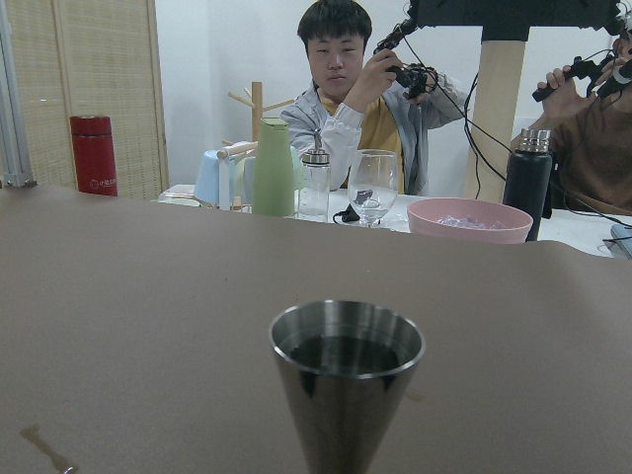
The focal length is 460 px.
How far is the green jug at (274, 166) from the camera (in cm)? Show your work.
Physical size ≈ 5.9 cm
Edge pixels: (255, 166), (293, 167)
Apparent size = √((293 - 255)² + (167 - 166)²) = 38 px
Depth = focal length · physical size / apparent size = 460 · 5.9 / 38 = 71.4 cm
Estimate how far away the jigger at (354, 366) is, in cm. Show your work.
Physical size ≈ 4.8 cm
Edge pixels: (336, 302), (377, 446)
Apparent size = √((377 - 336)² + (446 - 302)²) = 150 px
Depth = focal length · physical size / apparent size = 460 · 4.8 / 150 = 14.7 cm
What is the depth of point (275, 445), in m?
0.25
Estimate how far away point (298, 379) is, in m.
0.12
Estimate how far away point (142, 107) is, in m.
1.87
